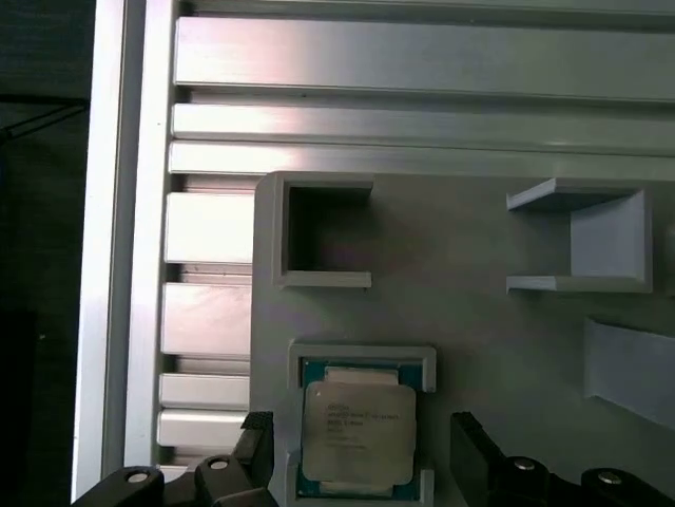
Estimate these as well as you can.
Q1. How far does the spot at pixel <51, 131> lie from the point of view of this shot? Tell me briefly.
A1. Somewhere near 1.031 m.

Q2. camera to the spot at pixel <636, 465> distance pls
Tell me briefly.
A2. 0.175 m from the camera.

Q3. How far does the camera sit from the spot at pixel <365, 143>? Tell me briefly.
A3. Approximately 0.187 m.

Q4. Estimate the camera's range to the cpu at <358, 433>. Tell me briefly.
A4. The depth is 0.159 m.

